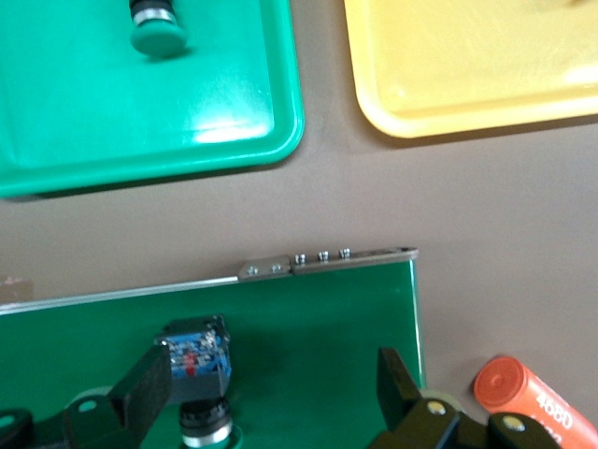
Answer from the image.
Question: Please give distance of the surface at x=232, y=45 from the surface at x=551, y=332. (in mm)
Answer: 351 millimeters

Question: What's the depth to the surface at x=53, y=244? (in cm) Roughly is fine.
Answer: 28 centimeters

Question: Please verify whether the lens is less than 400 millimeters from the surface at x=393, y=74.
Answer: yep

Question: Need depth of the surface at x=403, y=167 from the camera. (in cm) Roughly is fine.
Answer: 29 centimeters

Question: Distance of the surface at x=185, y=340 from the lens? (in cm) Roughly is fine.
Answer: 19 centimeters

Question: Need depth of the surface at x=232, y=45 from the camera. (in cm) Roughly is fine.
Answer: 28 centimeters

